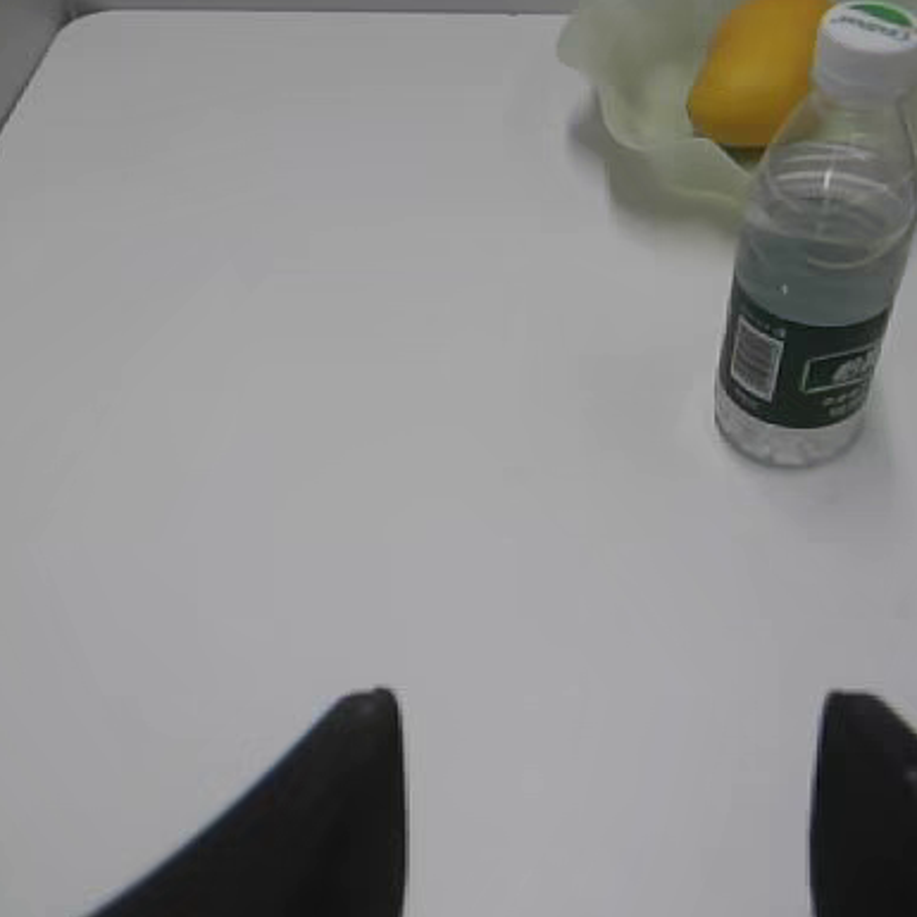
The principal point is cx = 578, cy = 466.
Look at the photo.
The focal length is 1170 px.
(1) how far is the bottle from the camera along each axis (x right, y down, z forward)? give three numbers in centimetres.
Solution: (8.0, -7.3, 38.1)
